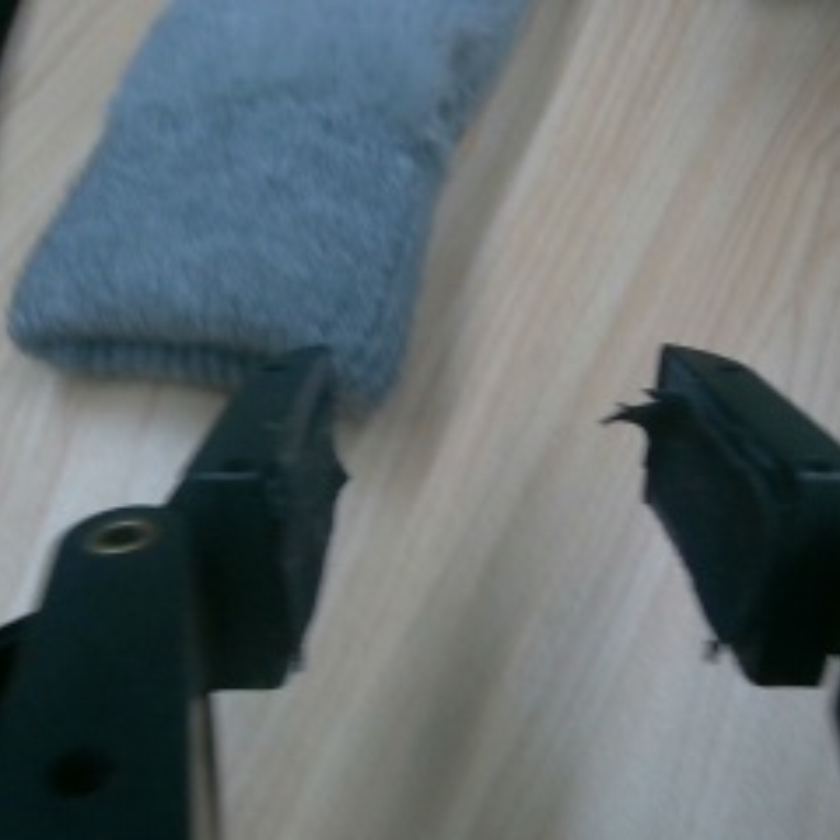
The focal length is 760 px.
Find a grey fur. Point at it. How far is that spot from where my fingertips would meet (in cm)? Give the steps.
Where the fingertips would meet: at (512, 433), depth ≈ 11.2 cm
Grey fur: at (229, 253), depth ≈ 15.8 cm
Forward = object depth - fingertip depth = 15.8 - 11.2 = 4.6 cm
Right of the fingertips ≈ -5.5 cm
Down from the fingertips ≈ -3.7 cm
Straight-line distance = √(forward² + right² + down²) = √(4.6² + (-5.5)² + (-3.7)²) = 8.1 cm
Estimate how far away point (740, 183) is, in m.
0.202
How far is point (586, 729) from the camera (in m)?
0.141
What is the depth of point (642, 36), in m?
0.228
